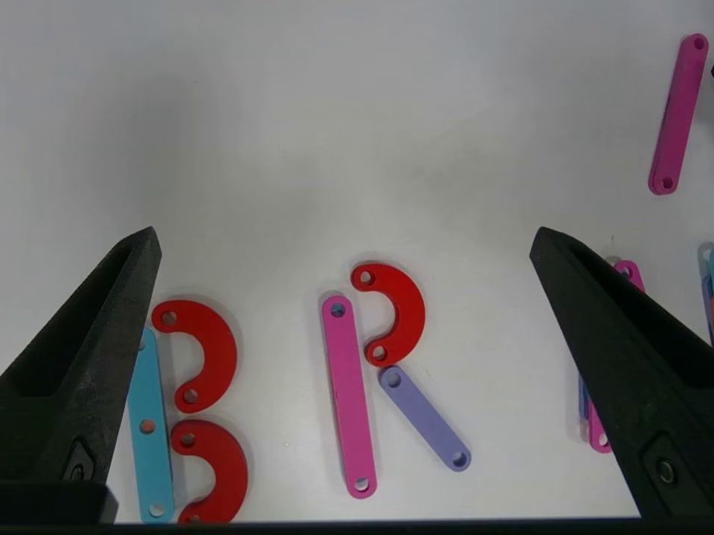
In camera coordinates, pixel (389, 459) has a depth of 32.3cm.
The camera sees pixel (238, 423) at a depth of 30.1cm.
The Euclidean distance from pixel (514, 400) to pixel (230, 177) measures 24.7cm.
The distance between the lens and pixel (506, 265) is 34.8cm.
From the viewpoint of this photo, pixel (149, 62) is 30.0cm away.
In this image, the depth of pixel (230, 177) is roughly 30.8cm.
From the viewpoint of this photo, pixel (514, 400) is 34.5cm away.
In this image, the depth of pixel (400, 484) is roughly 32.4cm.
